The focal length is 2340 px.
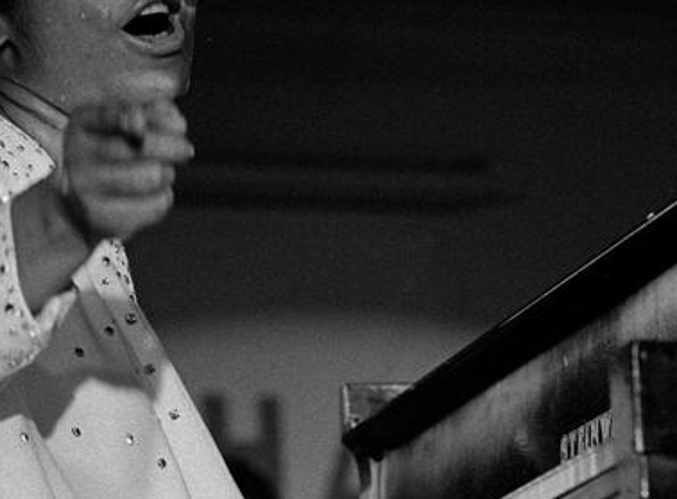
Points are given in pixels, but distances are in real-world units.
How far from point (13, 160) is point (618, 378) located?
0.57 meters

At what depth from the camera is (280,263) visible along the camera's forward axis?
8.01 m

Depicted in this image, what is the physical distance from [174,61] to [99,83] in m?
0.08

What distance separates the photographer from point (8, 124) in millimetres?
2164

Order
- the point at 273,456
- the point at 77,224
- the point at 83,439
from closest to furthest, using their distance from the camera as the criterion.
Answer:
the point at 77,224 → the point at 83,439 → the point at 273,456

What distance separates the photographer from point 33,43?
2248mm

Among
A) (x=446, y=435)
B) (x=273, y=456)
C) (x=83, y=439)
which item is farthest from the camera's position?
(x=273, y=456)

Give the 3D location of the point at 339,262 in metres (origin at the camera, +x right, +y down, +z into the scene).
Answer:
(0.00, 0.04, 8.05)

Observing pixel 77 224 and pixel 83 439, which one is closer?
pixel 77 224

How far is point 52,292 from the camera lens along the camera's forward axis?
1719 mm

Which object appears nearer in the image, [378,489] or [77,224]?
[77,224]

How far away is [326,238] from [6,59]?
18.8 ft

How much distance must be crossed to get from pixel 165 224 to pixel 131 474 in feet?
19.9

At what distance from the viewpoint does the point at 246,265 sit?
314 inches

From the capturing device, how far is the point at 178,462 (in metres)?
2.10

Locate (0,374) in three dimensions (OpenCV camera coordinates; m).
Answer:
(-0.25, 0.09, 1.72)

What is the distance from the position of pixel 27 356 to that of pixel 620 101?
272 inches

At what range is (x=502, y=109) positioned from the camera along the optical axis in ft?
27.4

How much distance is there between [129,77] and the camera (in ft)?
7.28

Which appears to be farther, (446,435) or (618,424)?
(446,435)

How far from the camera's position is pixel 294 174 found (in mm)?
7991

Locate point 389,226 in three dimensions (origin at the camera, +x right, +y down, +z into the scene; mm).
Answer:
(175, -80, 8048)

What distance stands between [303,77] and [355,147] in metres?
0.31
